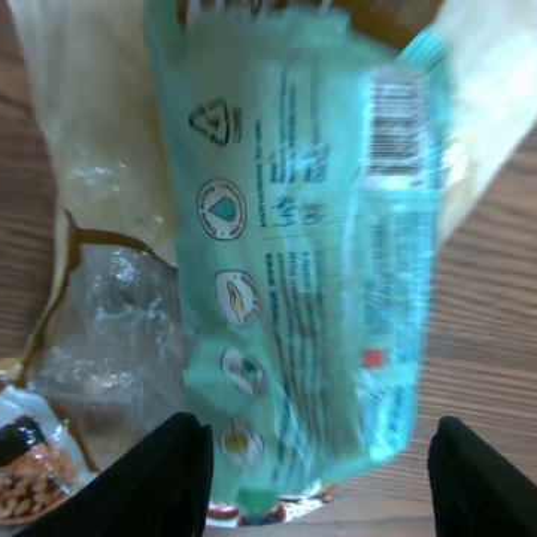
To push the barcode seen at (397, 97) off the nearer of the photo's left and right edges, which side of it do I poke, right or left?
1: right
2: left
2
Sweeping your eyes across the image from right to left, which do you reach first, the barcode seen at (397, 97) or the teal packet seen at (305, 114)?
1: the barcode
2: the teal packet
1
